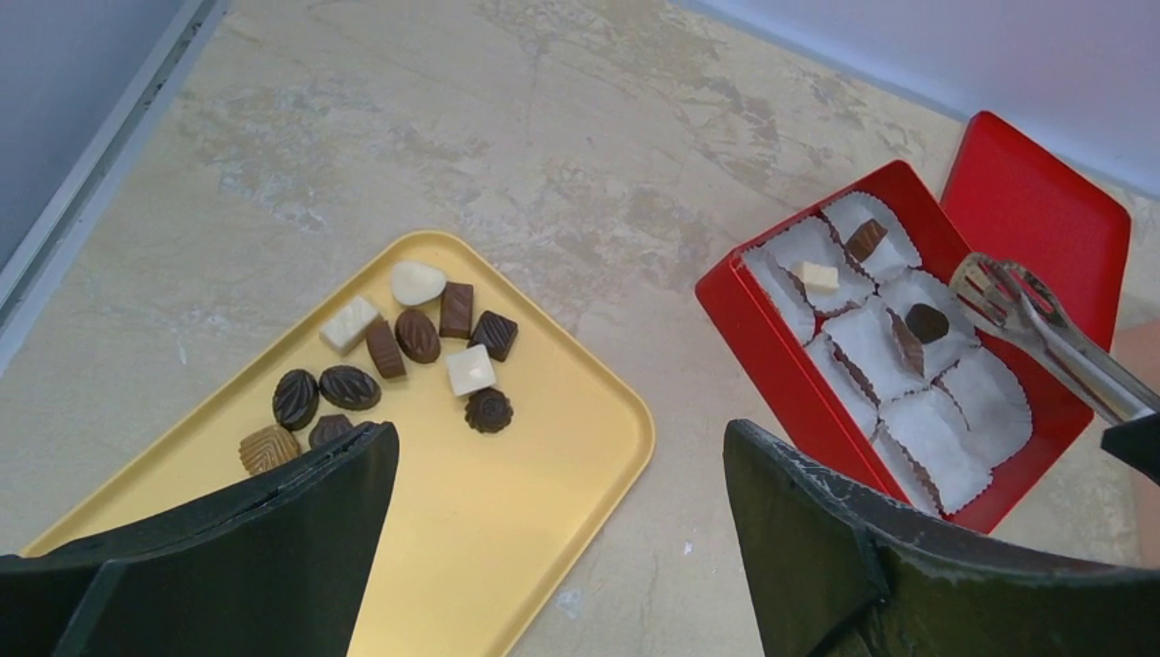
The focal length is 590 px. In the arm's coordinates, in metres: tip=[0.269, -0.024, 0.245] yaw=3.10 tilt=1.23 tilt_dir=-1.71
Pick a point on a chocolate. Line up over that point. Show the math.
Chocolate: pixel (348, 386)
Where the gripper would land: (475, 514)
Offset right in the picture ≈ -0.080 m
Offset up in the picture ≈ 0.069 m
Picture right, in the arm's axes = (cos(yaw), sin(yaw)) = (cos(3.10), sin(3.10)) = (-0.999, 0.042)
Picture up, in the arm's axes = (-sin(yaw), cos(yaw)) = (-0.042, -0.999)
Move = offset right × picture right + offset up × picture up = -0.080 × (-0.999, 0.042) + 0.069 × (-0.042, -0.999) = (0.077, -0.072) m
Goal = tip + move = (0.269, -0.024) + (0.077, -0.072) = (0.346, -0.096) m
Length of the move = √(0.077² + (-0.072)²) = 0.105 m
Lined up already (within 0.02 m)? 0.105 ≥ 0.02, so no
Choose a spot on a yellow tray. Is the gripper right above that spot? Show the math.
Yellow tray: pixel (509, 496)
Where the gripper would land: (475, 514)
Offset right in the picture ≈ 0.021 m
Offset up in the picture ≈ 0.012 m
Picture right, in the arm's axes = (cos(yaw), sin(yaw)) = (cos(3.10), sin(3.10)) = (-0.999, 0.042)
Picture up, in the arm's axes = (-sin(yaw), cos(yaw)) = (-0.042, -0.999)
Move = offset right × picture right + offset up × picture up = 0.021 × (-0.999, 0.042) + 0.012 × (-0.042, -0.999) = (-0.021, -0.011) m
Goal = tip + move = (0.269, -0.024) + (-0.021, -0.011) = (0.248, -0.035) m
Length of the move = √((-0.021)² + (-0.011)²) = 0.024 m
Lined up (within 0.02 m)? 0.024 ≥ 0.02, so no
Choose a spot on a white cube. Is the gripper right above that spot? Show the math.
White cube: pixel (469, 363)
Where the gripper would land: (475, 514)
Offset right in the picture ≈ -0.011 m
Offset up in the picture ≈ 0.089 m
Picture right, in the arm's axes = (cos(yaw), sin(yaw)) = (cos(3.10), sin(3.10)) = (-0.999, 0.042)
Picture up, in the arm's axes = (-sin(yaw), cos(yaw)) = (-0.042, -0.999)
Move = offset right × picture right + offset up × picture up = -0.011 × (-0.999, 0.042) + 0.089 × (-0.042, -0.999) = (0.007, -0.089) m
Goal = tip + move = (0.269, -0.024) + (0.007, -0.089) = (0.276, -0.113) m
Length of the move = √(0.007² + (-0.089)²) = 0.089 m
Lined up (within 0.02 m)? 0.089 ≥ 0.02, so no
